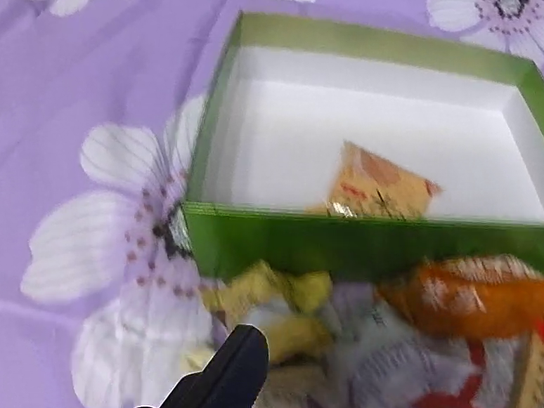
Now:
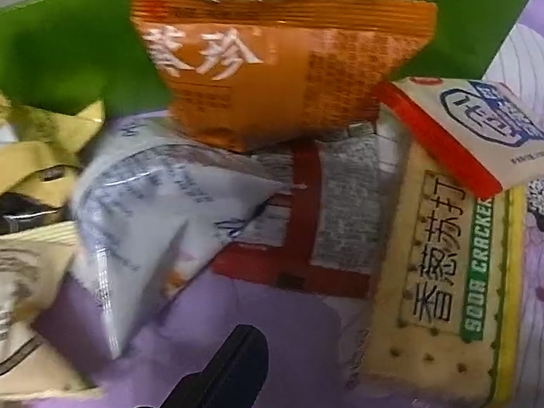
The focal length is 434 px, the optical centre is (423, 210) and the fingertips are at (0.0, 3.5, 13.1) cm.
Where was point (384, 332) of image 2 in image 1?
out of view
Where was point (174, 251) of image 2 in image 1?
[401, 396]
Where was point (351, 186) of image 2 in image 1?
[499, 359]
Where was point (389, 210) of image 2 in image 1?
[519, 375]
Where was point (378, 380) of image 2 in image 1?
out of view
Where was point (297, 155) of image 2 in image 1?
[468, 338]
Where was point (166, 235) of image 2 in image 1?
[403, 388]
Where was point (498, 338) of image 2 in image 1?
out of view
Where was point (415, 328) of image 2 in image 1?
out of view
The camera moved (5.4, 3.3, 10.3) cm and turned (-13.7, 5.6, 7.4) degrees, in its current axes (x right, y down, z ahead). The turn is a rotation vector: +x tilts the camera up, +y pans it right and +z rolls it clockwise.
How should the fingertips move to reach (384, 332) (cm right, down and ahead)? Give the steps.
Same point in image 1: out of view, so can't triangulate
Estimated depth ≈ 13.1 cm
Right of the camera = (x − centre x) × depth ÷ focal length = (384 − 423) × 13.1 ÷ 434 = -1.2 cm
Down from the camera = (y − centre y) × depth ÷ focal length = (332 − 210) × 13.1 ÷ 434 = 3.7 cm
Offset = (right, down, depth) − fingertips = (-1.2, 3.7, 13.1) − (0.0, 3.5, 13.1) = (-1.2, 0.2, 0.0) cm
Would the fingertips close on that exact spot? yes
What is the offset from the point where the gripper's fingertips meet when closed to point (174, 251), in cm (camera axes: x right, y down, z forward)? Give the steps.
Same point in image 1: (401, 396)
Lens distortion: too large to triangulate
Estimated depth ≈ 11.9 cm
Right of the camera ≈ -7.8 cm
Down from the camera ≈ 1.3 cm
Offset = (right, down, depth) − fingertips = (-7.8, 1.3, 11.9) − (0.0, 3.5, 13.1) = (-7.8, -2.2, -1.2) cm
Would the fingertips close on that exact spot? no
